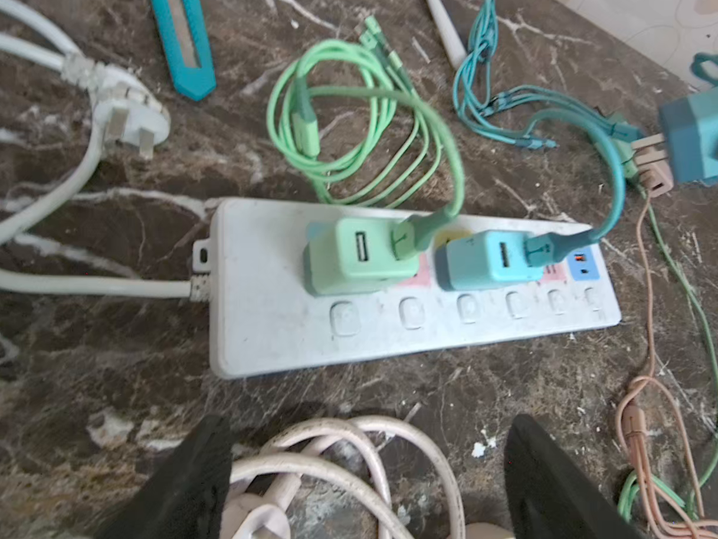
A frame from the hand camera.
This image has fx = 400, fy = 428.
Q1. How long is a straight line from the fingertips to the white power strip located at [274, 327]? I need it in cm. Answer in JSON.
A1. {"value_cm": 9.8}

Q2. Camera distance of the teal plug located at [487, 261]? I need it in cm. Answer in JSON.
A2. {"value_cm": 20.2}

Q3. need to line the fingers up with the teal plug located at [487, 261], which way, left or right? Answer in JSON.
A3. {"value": "right"}

